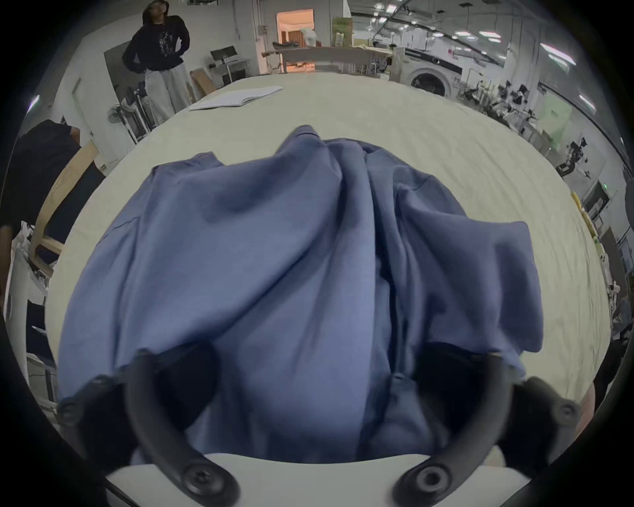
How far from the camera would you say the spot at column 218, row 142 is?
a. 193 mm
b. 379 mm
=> a
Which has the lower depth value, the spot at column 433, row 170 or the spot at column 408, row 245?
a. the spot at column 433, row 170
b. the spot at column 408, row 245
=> b
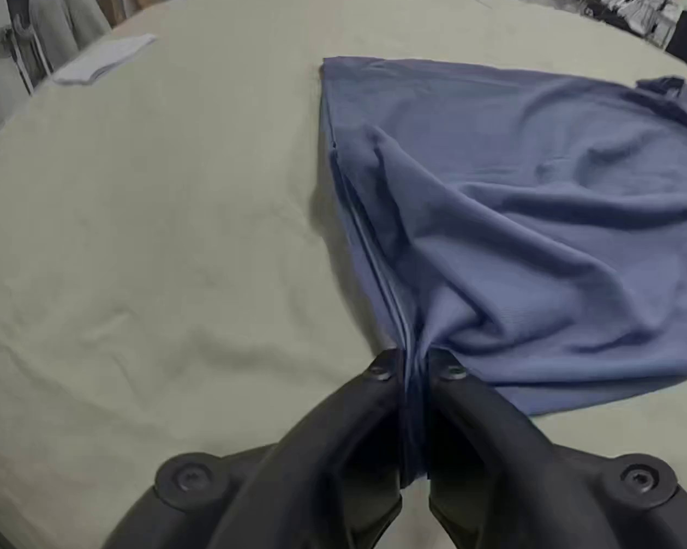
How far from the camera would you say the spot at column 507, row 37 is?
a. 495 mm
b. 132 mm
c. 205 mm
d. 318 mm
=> d
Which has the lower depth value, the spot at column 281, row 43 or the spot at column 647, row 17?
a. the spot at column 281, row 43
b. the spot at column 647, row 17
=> a
